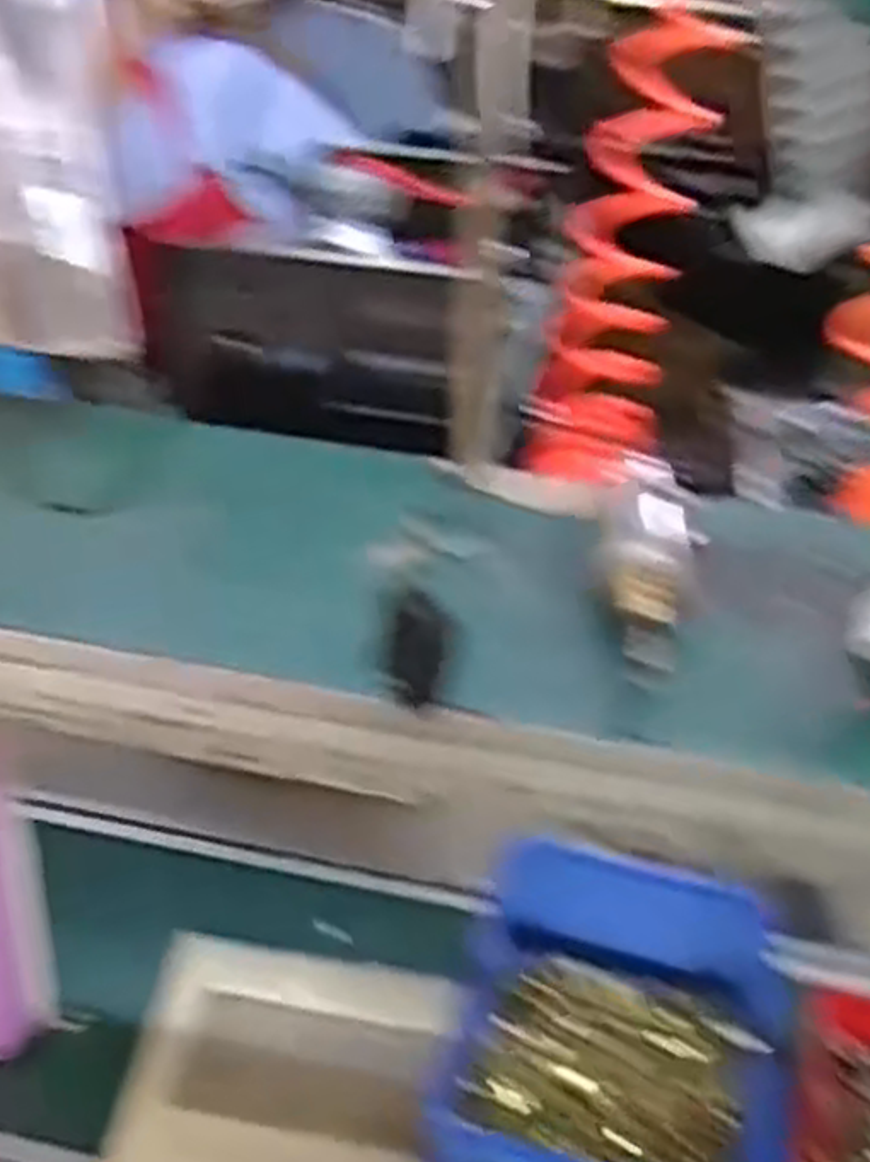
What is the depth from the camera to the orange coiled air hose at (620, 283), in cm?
100.6
